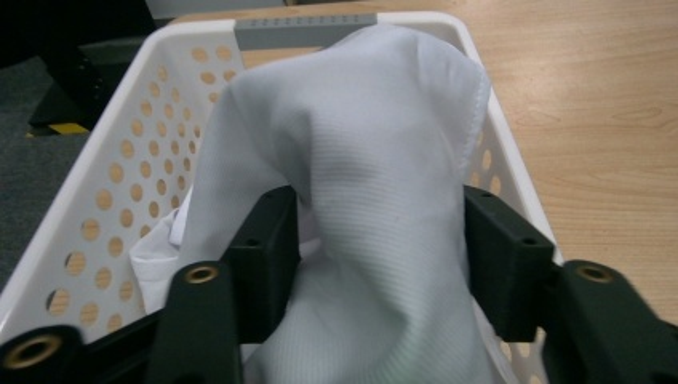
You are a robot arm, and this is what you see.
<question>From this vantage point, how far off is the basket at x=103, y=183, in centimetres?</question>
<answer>Its depth is about 14.3 cm.</answer>
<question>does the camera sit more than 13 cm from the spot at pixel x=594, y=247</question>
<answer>yes</answer>
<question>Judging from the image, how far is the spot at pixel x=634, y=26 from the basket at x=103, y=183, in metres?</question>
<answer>Roughly 0.421 m.</answer>
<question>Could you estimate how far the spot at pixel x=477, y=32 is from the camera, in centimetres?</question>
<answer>The depth is 30.9 cm.</answer>
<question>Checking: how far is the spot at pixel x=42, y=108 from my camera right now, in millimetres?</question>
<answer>Estimated at 1199 mm.</answer>
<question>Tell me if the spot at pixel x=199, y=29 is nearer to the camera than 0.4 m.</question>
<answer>yes</answer>
